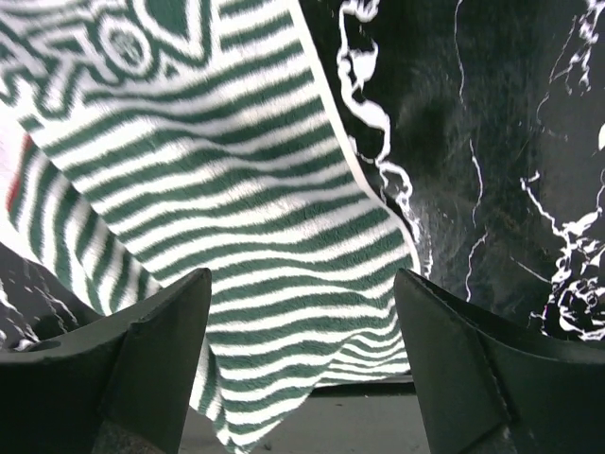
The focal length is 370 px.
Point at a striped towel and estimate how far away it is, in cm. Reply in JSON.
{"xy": [180, 118], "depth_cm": 21.0}
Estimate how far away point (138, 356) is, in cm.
8.6
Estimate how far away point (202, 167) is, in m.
0.199
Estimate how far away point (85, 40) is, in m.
0.210
